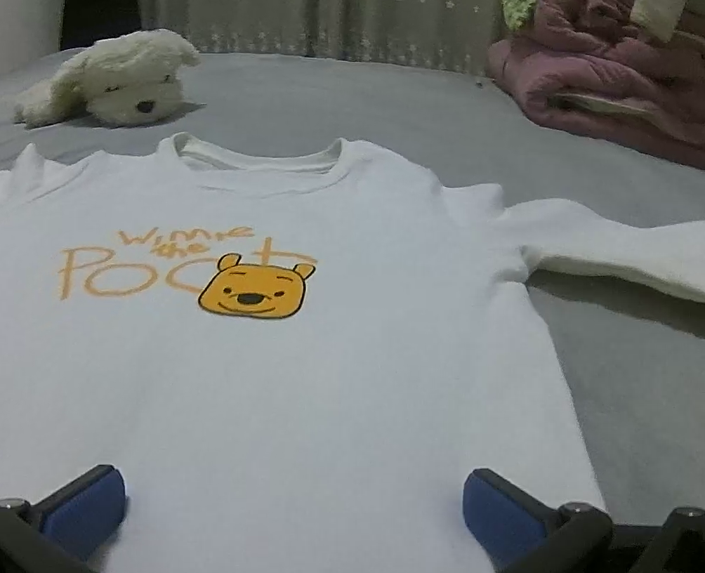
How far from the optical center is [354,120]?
61.1cm

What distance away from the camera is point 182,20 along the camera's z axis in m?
2.278

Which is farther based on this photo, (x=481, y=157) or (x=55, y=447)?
(x=481, y=157)

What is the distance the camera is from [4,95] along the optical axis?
856 mm

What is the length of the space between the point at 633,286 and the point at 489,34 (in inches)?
86.24

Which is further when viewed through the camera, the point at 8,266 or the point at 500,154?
the point at 500,154

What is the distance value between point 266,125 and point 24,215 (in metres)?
0.317

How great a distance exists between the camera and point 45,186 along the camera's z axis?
0.340 meters

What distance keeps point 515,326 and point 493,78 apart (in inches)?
46.70

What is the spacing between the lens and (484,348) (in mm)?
204

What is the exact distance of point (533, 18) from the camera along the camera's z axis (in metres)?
0.809

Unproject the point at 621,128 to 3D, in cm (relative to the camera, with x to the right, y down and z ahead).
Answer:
(44.5, -26.8, 75.6)

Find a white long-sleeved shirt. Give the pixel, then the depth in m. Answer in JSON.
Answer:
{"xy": [235, 389], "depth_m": 0.171}

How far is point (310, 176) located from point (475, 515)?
287 mm

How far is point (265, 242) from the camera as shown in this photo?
274mm

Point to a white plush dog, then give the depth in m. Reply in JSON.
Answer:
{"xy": [123, 83], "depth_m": 0.534}

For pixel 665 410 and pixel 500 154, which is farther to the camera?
pixel 500 154

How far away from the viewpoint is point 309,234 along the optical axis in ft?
0.936

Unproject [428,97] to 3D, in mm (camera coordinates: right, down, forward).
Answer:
(134, -323, 847)
